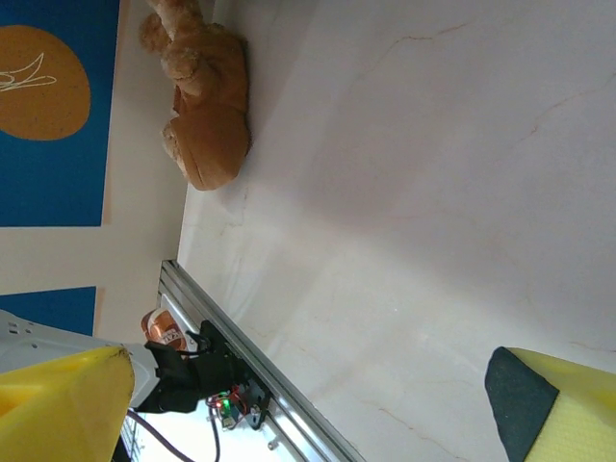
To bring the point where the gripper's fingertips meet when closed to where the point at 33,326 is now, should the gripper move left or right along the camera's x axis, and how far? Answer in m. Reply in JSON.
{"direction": "left", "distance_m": 0.285}

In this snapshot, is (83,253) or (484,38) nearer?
(484,38)

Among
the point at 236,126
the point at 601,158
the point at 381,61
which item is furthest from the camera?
the point at 236,126

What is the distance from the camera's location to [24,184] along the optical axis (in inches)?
23.51

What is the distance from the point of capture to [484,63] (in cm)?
29.5

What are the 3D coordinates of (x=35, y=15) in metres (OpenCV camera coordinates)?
(-0.386, -0.307, 0.535)

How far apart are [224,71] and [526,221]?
1.313 ft

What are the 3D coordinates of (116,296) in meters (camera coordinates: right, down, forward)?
(-0.386, 0.134, 0.767)

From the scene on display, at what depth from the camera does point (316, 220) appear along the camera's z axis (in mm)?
444

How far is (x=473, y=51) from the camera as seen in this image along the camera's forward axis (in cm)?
30.3

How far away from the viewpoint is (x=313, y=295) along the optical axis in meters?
0.449

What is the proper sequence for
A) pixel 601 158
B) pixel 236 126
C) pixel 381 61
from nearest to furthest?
pixel 601 158, pixel 381 61, pixel 236 126

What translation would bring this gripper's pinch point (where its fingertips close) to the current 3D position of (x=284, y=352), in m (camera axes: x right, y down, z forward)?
(-0.030, 0.125, 0.399)

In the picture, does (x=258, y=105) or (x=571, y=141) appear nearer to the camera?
(x=571, y=141)

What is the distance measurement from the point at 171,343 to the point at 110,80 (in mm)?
461

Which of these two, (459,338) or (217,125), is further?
(217,125)

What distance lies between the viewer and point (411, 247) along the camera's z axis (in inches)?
13.67

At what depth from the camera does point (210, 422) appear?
64.8 cm

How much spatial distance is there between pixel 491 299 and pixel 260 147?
14.05 inches

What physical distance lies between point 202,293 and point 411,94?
499 mm

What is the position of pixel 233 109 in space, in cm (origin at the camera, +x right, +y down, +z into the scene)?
(-9.9, -16.6, 51.5)

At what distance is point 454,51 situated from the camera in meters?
0.314

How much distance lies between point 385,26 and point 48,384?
395 mm

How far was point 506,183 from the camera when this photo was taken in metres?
0.284

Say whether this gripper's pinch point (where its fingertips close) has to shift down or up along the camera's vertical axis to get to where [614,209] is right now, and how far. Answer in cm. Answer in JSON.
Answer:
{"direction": "up", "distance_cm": 4.7}

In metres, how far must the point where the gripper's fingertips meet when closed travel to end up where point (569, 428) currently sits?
0.053

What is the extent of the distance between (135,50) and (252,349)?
522 millimetres
